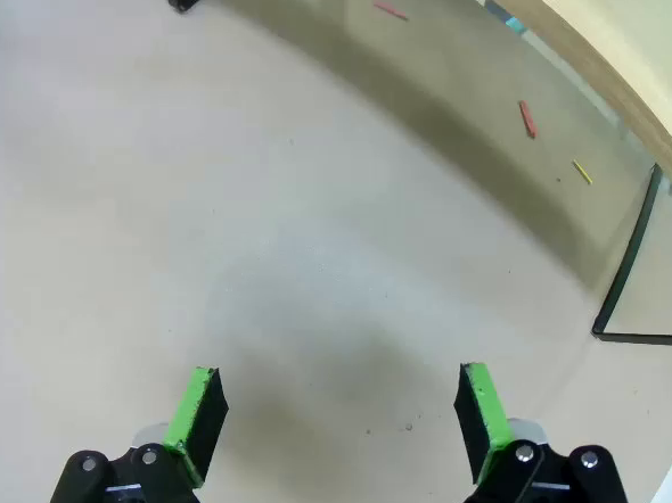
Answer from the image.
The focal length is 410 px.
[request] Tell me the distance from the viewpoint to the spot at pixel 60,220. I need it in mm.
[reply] 226 mm.
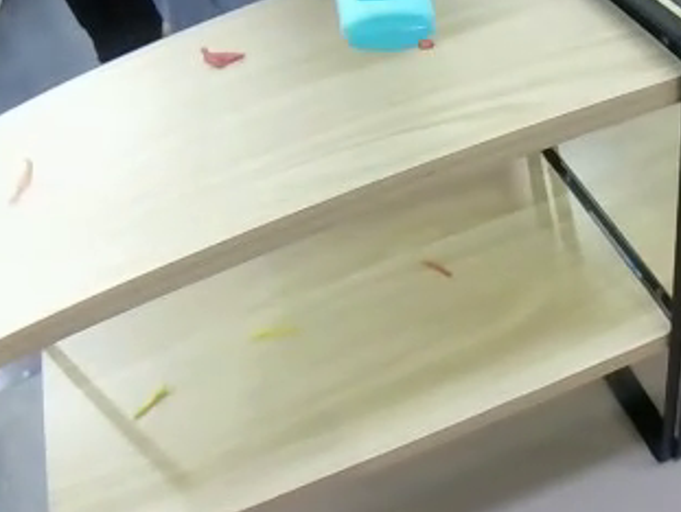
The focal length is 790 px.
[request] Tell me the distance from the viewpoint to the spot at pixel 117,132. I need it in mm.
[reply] 391 mm.
